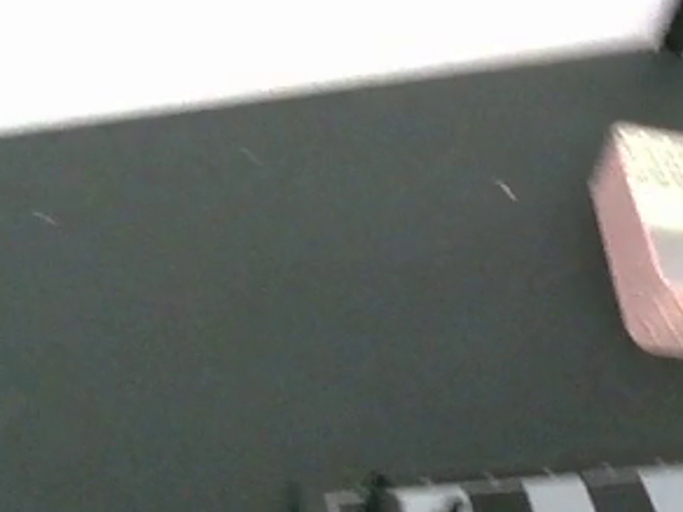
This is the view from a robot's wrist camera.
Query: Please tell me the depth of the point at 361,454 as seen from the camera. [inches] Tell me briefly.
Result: 18.0 inches or so.
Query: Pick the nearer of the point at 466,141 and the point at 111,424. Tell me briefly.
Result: Going with the point at 111,424.
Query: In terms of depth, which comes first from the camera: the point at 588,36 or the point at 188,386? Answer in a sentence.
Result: It looks like the point at 188,386 is nearer.
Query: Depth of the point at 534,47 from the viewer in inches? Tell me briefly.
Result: Approximately 32.8 inches.
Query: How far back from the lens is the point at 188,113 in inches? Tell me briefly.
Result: Maybe 25.9 inches.
